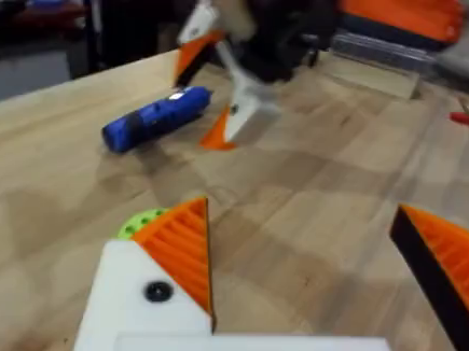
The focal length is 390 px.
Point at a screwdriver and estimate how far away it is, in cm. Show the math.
Pixel: (155, 116)
Endpoints: (151, 103), (165, 134)
Apparent size = sqrt((165 - 151)^2 + (134 - 103)^2) = 34 px
Real size ≈ 4.6 cm
Depth = focal length * real size / apparent size = 390 * 4.6 / 34 = 52.8 cm
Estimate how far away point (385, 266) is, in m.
0.406
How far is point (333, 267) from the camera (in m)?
0.397
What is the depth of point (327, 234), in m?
0.436
